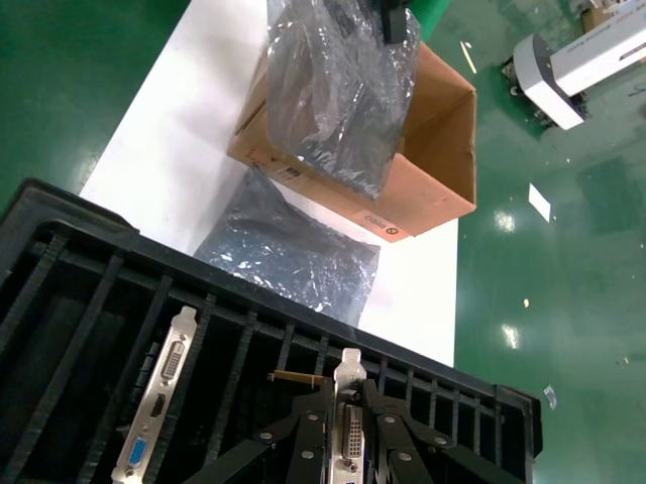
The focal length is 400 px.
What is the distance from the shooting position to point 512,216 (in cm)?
246.9

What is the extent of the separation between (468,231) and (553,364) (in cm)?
93.9

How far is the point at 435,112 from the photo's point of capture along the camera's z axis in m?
0.69

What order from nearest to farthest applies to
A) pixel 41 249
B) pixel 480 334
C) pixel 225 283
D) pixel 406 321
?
1. pixel 41 249
2. pixel 225 283
3. pixel 406 321
4. pixel 480 334

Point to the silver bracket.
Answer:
(350, 419)

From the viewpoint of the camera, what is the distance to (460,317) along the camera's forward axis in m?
1.89

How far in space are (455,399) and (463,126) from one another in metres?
0.42

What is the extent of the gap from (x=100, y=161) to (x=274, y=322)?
0.27 m

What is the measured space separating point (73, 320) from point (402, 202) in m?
0.41

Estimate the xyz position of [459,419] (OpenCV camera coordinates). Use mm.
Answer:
(163, 213, 477)

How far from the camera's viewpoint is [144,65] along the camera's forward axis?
1279 millimetres

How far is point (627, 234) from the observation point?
11.805 ft

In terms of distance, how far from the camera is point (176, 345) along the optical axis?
0.934ft

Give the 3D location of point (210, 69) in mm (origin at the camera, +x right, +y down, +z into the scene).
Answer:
(-164, -251, 563)

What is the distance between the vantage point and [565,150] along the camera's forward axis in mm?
3319

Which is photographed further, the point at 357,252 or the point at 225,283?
the point at 357,252

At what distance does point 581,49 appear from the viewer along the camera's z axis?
105.78 inches

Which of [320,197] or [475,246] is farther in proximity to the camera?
[475,246]
